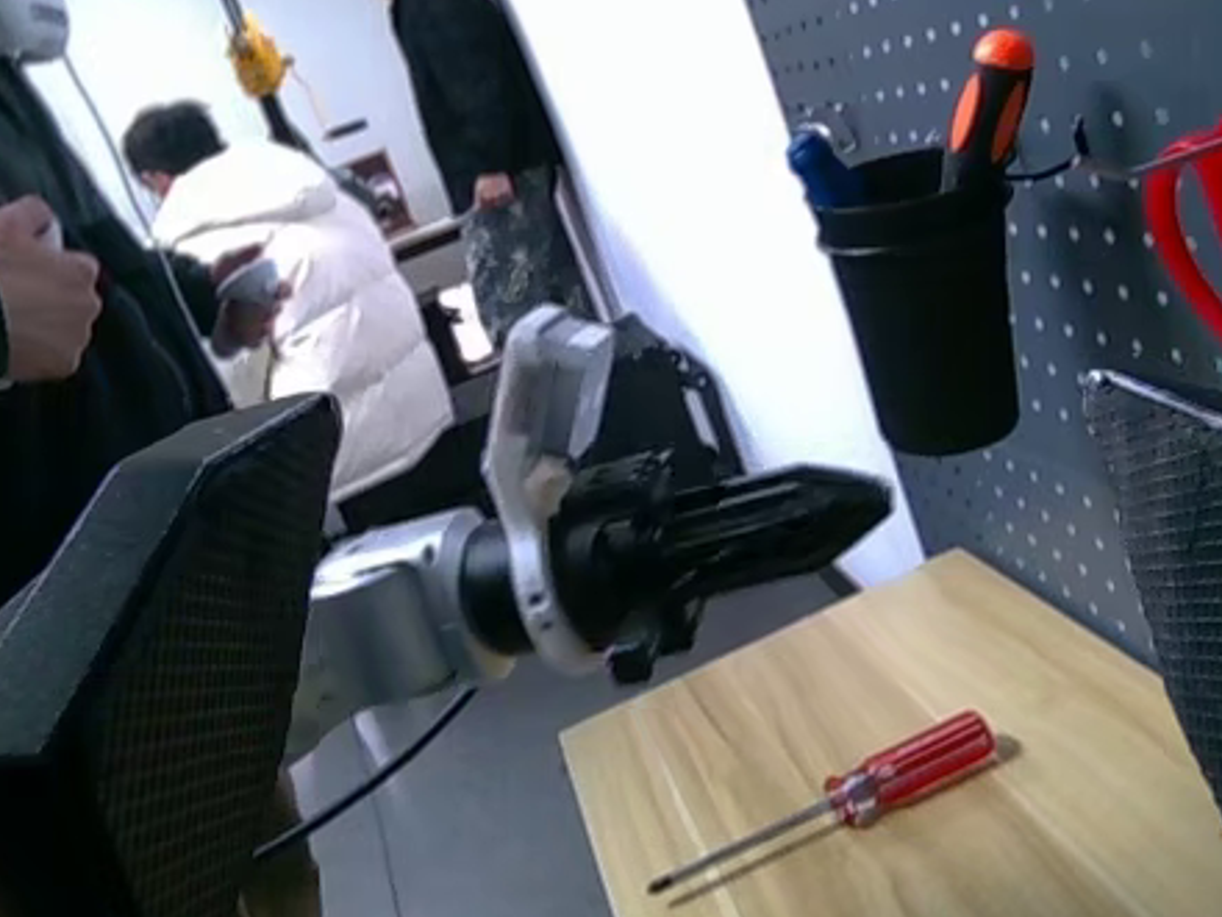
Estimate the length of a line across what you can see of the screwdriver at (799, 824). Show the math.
Actual size ≈ 18.3 cm
Edges: (656, 893), (994, 731)
Size in the image = sqrt((994 - 656)^2 + (893 - 731)^2) = 375 px
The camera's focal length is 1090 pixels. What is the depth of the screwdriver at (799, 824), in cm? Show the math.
Depth = focal length * actual size / size in the image = 1090 * 18.3 / 375 = 53.2 cm
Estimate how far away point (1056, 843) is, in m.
0.464
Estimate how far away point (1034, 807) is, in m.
0.489
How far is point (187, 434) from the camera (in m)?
0.084
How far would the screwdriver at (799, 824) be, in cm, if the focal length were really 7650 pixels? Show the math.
Depth = focal length * actual size / size in the image = 7650 * 18.3 / 375 = 373.3 cm
